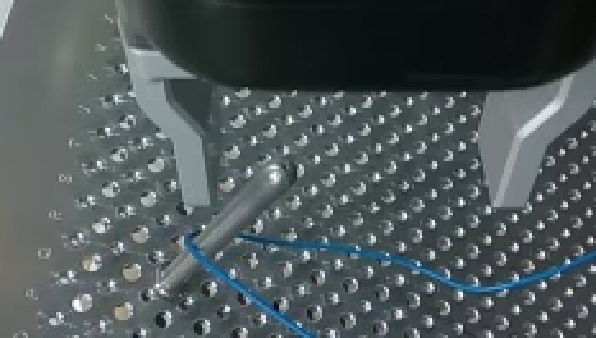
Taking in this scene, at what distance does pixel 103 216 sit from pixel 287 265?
0.10 metres

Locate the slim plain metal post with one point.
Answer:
(228,224)

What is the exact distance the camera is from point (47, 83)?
1.337 ft

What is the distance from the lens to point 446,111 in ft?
1.67

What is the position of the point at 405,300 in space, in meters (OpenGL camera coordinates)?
(0.061, -0.075, -0.446)

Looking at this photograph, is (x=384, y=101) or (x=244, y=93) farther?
(x=384, y=101)

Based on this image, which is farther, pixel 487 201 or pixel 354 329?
pixel 487 201

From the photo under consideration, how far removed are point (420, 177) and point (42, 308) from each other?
0.24 meters

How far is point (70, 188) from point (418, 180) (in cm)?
20.9

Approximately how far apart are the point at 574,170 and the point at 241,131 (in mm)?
243

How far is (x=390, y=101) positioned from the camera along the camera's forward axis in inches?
19.47

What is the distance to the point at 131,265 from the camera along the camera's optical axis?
39.2cm

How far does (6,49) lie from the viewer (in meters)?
0.41

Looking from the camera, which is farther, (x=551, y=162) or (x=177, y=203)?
(x=551, y=162)

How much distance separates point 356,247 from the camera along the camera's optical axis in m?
0.45

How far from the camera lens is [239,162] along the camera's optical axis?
435 millimetres

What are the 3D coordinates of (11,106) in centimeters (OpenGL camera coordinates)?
(-14.6, 3.2, -39.6)

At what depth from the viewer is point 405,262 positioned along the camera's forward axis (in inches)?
17.67
